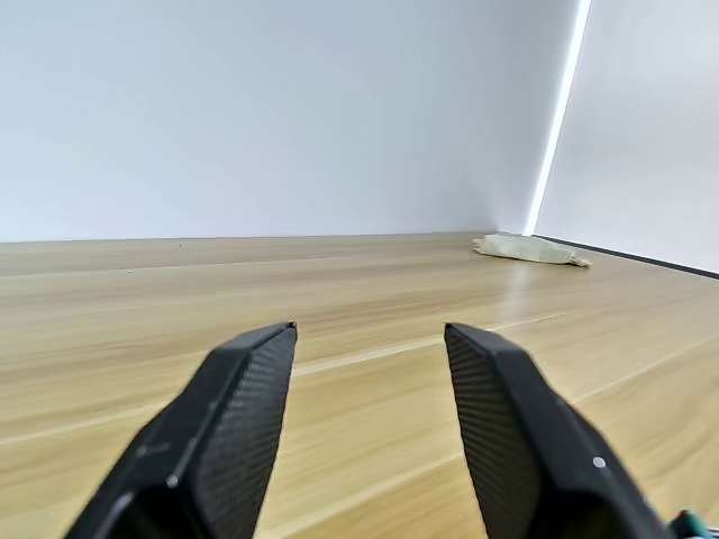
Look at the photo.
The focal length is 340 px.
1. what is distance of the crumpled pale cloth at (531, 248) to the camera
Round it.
About 0.72 m.
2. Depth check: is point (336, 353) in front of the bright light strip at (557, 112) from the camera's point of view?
Yes.
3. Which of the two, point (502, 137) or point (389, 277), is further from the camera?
point (502, 137)
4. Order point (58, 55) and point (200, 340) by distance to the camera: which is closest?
That's point (200, 340).
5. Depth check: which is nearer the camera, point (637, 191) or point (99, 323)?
Point (99, 323) is closest.
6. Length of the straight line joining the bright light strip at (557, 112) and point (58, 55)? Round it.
About 1.03 m, straight-line.
